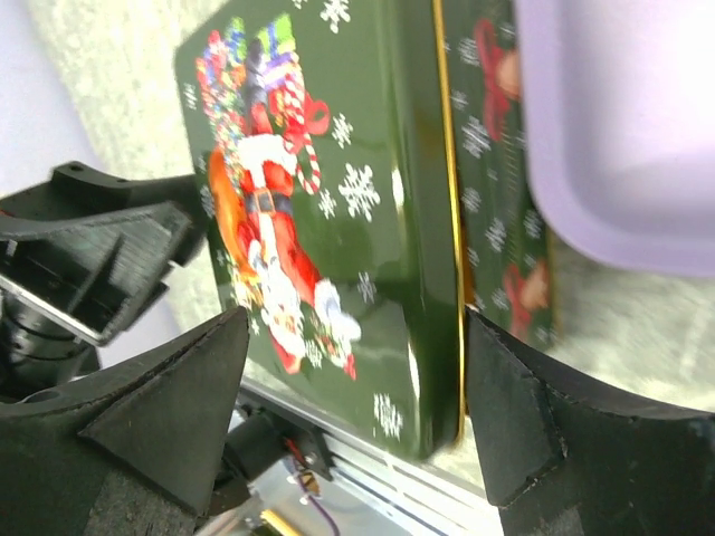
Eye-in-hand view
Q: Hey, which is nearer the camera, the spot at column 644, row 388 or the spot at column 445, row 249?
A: The spot at column 445, row 249.
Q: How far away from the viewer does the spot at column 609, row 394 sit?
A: 0.077 m.
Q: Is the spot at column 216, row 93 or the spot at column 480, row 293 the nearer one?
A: The spot at column 480, row 293.
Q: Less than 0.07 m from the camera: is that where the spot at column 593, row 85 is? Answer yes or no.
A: No.
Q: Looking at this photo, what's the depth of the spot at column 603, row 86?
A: 0.141 m.
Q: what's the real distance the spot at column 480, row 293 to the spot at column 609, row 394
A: 0.071 m.
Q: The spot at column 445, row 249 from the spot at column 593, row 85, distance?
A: 0.076 m.
